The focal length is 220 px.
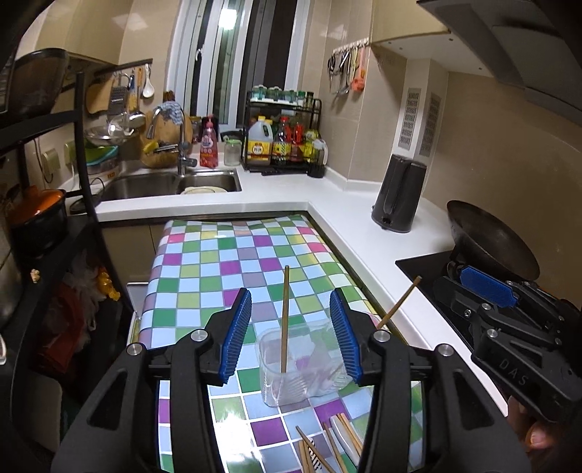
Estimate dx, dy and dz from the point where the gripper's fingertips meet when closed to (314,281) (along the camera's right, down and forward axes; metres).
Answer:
(0.055, 0.073, 0.403)

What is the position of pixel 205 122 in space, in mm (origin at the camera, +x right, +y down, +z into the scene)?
(-459, -610, 1025)

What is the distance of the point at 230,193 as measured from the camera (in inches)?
32.50

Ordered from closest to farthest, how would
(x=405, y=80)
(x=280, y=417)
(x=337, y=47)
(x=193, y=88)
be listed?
(x=280, y=417), (x=405, y=80), (x=337, y=47), (x=193, y=88)

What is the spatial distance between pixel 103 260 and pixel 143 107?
2.718ft

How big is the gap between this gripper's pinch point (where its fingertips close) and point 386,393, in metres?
0.085

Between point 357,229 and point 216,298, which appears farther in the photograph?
point 357,229

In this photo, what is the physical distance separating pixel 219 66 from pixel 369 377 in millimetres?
1467

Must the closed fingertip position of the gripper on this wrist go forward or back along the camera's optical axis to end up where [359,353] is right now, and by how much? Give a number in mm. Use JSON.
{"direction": "back", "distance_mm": 58}

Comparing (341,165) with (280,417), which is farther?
(341,165)

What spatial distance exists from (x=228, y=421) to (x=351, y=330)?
0.304m

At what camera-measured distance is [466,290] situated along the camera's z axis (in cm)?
11.5

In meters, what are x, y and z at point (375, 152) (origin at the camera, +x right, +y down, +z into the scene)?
(0.387, -0.390, 0.929)

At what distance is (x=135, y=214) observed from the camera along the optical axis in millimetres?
644

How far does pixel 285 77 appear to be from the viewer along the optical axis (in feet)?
3.660

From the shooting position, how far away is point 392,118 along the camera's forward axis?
85.6 centimetres

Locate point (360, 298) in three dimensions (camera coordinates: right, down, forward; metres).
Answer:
(0.161, 0.144, 0.495)

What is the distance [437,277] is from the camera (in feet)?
1.664

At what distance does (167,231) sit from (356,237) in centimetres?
58.6

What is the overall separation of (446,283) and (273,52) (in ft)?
4.767

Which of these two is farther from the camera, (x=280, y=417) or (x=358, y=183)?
(x=358, y=183)

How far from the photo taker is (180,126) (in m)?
0.876

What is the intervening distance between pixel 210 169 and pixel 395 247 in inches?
38.35

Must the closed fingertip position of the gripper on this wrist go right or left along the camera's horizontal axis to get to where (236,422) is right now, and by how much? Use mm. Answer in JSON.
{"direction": "left", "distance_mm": 82}

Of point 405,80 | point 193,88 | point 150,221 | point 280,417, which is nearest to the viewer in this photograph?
point 280,417

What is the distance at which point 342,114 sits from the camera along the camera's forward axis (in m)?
0.933

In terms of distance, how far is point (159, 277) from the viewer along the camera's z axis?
46.1cm
